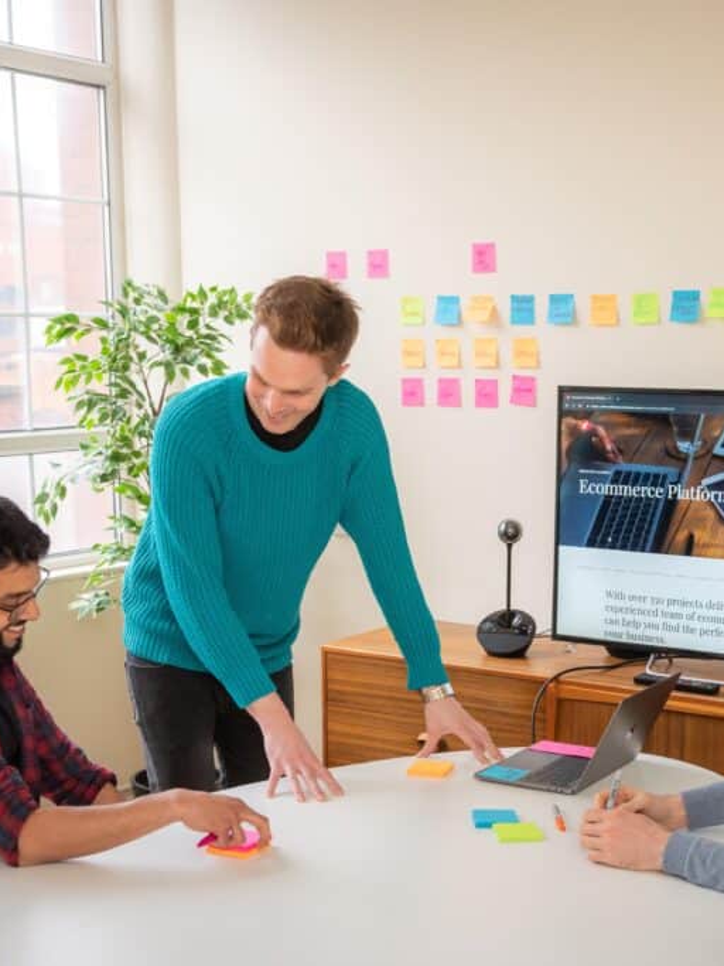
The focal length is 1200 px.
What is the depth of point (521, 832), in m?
1.86
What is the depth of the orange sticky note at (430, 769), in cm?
213.5
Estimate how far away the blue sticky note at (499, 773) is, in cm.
210.9
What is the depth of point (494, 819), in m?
1.92
